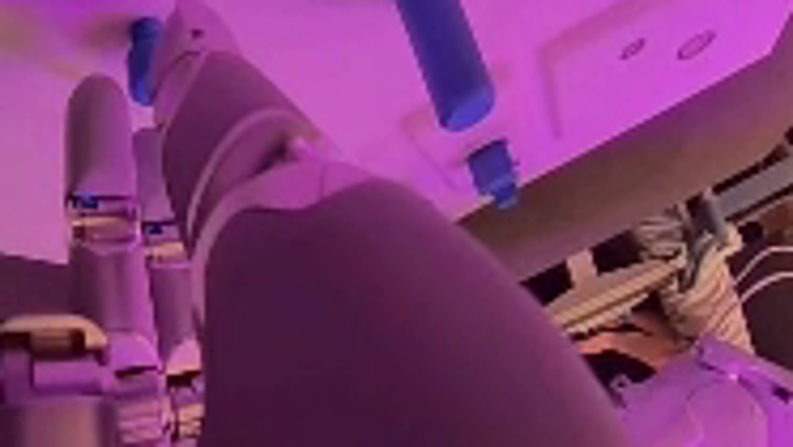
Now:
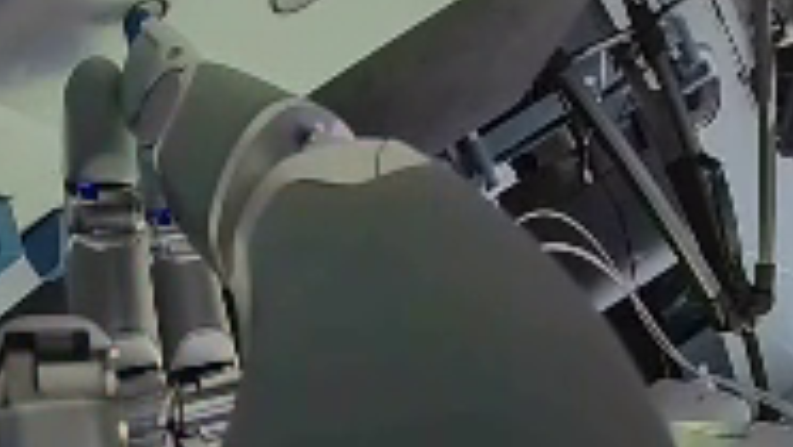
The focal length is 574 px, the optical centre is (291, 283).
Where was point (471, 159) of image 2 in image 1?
[703, 218]
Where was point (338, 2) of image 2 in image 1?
[699, 60]
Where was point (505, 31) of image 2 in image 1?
[774, 92]
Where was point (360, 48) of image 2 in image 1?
[694, 92]
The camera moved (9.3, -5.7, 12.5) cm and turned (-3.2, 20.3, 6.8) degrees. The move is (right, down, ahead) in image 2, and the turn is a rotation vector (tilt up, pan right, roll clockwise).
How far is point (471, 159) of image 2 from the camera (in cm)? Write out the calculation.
Match in image 1: (703, 218)
Lens distortion: too large to triangulate
Depth by eye ≈ 127.5 cm
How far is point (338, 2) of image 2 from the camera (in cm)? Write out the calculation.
Match in image 1: (699, 60)
Lens distortion: too large to triangulate
Depth by eye ≈ 19.5 cm
